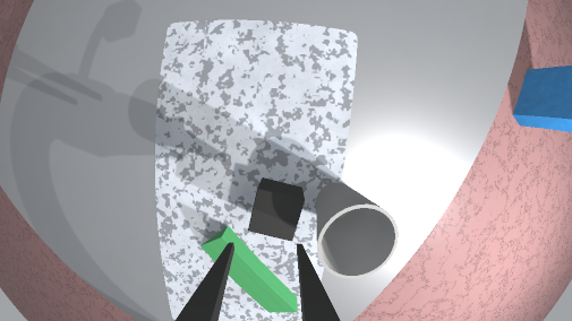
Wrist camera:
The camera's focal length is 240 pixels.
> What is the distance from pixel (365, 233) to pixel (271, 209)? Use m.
0.10 m
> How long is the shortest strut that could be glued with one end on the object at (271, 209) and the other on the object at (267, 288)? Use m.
0.04 m
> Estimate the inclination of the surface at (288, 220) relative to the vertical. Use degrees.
90 deg
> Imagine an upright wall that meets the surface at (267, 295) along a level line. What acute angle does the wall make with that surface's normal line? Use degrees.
31 deg
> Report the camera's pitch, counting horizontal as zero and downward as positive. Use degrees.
81 deg
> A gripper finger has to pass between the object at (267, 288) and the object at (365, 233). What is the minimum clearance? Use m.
0.10 m
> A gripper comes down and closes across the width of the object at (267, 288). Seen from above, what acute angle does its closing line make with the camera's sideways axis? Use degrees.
42 deg
